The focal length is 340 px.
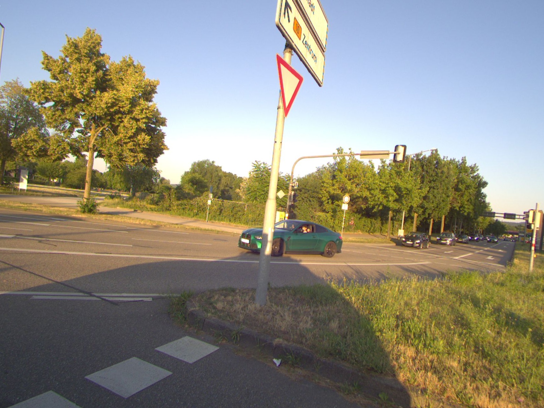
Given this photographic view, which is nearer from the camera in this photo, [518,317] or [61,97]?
[518,317]

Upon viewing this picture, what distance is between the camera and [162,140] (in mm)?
22767

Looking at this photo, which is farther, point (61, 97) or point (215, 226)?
point (215, 226)

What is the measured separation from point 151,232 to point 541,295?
14671 millimetres

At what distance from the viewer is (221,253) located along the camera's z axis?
38.3ft

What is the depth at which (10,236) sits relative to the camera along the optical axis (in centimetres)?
951

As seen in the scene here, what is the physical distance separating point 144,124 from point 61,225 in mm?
7955

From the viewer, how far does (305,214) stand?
108 feet

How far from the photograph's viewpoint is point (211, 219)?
28662 mm

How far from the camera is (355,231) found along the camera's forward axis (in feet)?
129

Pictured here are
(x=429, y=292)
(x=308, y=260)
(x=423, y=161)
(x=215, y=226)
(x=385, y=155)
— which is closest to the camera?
(x=429, y=292)

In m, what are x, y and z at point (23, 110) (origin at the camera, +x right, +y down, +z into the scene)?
(-20.09, -7.24, 27.93)

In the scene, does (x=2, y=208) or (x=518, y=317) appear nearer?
(x=518, y=317)

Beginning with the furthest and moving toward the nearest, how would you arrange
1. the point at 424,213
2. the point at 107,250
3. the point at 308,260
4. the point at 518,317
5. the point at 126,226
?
the point at 424,213 → the point at 126,226 → the point at 308,260 → the point at 107,250 → the point at 518,317

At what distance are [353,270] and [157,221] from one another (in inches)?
607

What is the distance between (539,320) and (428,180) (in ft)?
122

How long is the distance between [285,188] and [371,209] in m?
14.1

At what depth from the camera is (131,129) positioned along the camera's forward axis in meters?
18.9

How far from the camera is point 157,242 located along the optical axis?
40.5 feet

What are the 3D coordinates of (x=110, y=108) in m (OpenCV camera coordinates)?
(-8.62, -4.88, 18.32)

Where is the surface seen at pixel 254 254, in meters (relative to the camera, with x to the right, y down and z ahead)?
(-0.63, 1.80, 12.40)

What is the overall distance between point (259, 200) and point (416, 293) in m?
27.4

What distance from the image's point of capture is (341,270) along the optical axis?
35.0 feet
